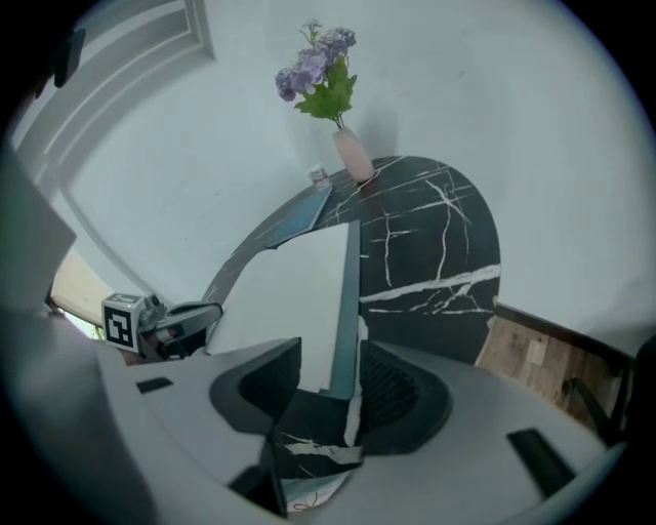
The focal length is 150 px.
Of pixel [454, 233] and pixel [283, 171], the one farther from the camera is pixel [283, 171].
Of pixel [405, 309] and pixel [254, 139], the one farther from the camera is pixel [254, 139].
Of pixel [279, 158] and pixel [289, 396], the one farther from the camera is pixel [279, 158].
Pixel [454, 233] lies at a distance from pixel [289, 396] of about 19.0 centimetres.
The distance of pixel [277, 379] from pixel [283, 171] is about 86.3 centimetres.
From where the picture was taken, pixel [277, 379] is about 6.7 centimetres away.
